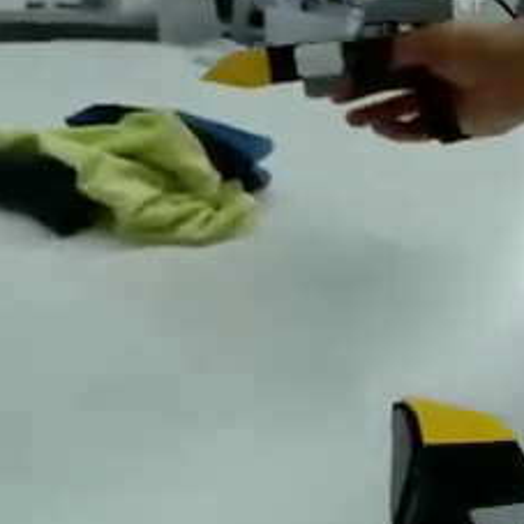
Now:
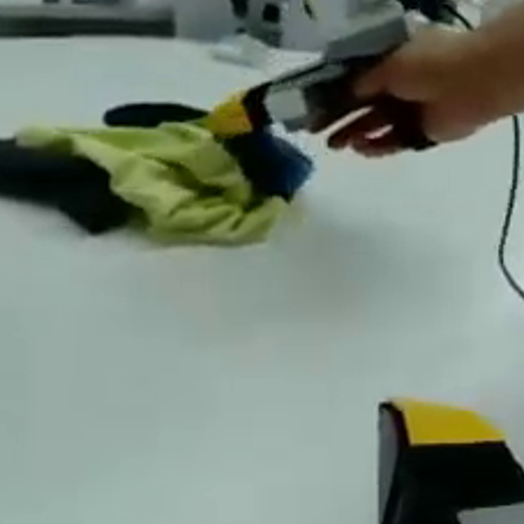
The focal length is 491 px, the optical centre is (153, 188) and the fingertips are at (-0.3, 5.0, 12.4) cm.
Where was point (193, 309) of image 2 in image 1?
[162, 312]
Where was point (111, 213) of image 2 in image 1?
[79, 215]
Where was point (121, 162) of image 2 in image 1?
[87, 159]
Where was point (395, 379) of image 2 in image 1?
[381, 380]
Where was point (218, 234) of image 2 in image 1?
[186, 233]
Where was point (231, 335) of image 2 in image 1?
[202, 339]
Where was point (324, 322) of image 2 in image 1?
[300, 324]
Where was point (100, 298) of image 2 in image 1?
[72, 300]
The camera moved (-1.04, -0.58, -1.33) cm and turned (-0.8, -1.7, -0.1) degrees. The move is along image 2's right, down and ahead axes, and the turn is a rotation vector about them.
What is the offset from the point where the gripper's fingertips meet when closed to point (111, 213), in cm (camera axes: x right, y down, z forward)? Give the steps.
Same point in image 1: (79, 215)
Lens distortion: too large to triangulate
Depth ≈ 38.4 cm
Right of the camera = (x - centre x) · depth / focal length = (111 - 153) · 38.4 / 491 = -3.3 cm
Down from the camera = (y - centre y) · depth / focal length = (213 - 188) · 38.4 / 491 = 2.0 cm
From the fingertips = (right, down, depth) - fingertips = (-3.3, 2.0, 38.4) - (-0.3, 5.0, 12.4) = (-3.0, -3.0, 26.0) cm
Between the fingers? no
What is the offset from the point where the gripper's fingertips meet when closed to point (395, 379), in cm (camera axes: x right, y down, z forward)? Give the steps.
Same point in image 1: (381, 380)
Lens distortion: too large to triangulate
Depth ≈ 25.5 cm
Right of the camera ≈ 14.7 cm
Down from the camera ≈ 11.6 cm
From the fingertips = (right, down, depth) - fingertips = (14.7, 11.6, 25.5) - (-0.3, 5.0, 12.4) = (15.0, 6.6, 13.1) cm
Between the fingers? no
